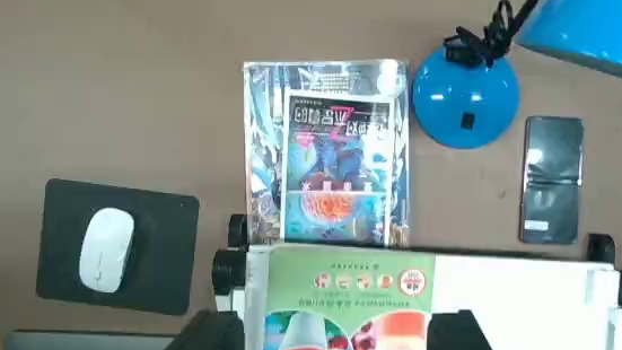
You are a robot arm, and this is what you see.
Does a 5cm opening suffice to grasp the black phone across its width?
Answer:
No.
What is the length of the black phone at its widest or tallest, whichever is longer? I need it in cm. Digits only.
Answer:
17.0
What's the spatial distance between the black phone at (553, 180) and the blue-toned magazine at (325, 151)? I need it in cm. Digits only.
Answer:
30.1
